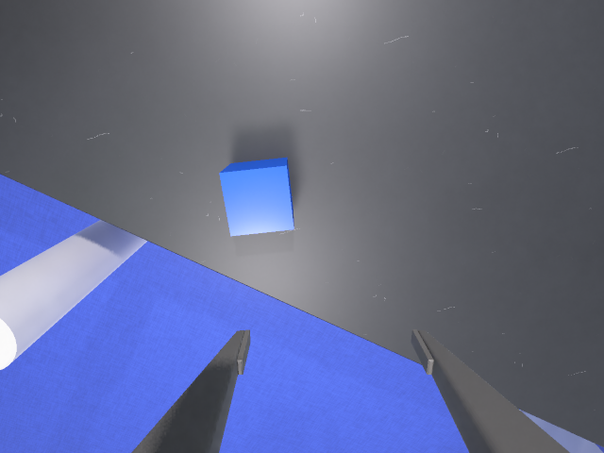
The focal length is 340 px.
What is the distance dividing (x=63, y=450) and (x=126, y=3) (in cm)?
190.3

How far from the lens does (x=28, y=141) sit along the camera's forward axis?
0.326 meters

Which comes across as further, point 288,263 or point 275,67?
point 288,263

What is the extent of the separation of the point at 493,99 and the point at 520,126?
0.041 metres

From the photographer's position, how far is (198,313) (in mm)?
1293

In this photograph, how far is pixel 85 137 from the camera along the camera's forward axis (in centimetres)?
32.7

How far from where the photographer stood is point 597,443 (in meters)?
0.478

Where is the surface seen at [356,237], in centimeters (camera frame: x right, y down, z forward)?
(5.9, 1.2, 36.8)

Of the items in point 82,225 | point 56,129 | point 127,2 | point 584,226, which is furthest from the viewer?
point 82,225

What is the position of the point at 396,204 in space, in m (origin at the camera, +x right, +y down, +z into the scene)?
(0.100, -0.023, 0.358)

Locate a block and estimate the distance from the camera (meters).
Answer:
(258, 196), 0.292 meters

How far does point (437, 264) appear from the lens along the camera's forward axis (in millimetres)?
382

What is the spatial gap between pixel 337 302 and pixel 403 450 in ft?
5.090

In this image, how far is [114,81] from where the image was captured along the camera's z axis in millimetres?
312

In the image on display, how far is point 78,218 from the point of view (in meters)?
1.161

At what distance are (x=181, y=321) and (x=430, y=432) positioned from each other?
1203 millimetres

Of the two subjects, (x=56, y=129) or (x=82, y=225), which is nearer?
(x=56, y=129)

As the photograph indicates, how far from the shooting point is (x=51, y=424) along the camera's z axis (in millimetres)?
1441
